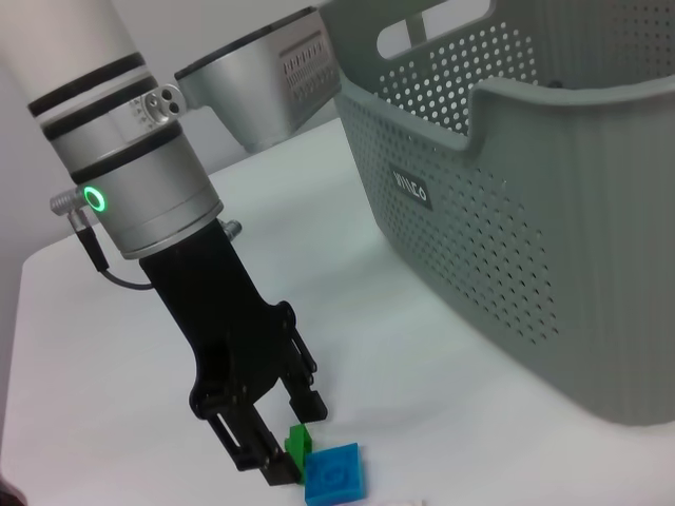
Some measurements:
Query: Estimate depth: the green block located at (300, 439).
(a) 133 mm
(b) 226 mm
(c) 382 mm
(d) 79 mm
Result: c
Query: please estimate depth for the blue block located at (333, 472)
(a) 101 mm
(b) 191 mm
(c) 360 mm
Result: c
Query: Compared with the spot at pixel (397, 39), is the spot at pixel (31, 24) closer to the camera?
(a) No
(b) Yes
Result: b
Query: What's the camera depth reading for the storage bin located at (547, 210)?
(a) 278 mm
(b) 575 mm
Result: a
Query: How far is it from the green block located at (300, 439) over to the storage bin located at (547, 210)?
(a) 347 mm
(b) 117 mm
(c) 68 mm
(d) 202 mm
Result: d
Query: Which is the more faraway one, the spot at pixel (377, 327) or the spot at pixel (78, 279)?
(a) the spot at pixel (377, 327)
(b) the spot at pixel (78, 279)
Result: b
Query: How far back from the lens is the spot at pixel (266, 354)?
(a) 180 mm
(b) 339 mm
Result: b
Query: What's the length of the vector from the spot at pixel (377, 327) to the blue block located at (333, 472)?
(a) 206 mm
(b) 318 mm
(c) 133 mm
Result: c
